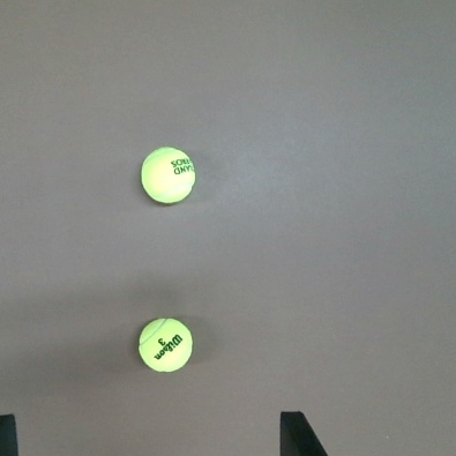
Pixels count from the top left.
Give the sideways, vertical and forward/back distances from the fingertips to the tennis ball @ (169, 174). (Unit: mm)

4 mm right, 115 mm up, 387 mm forward

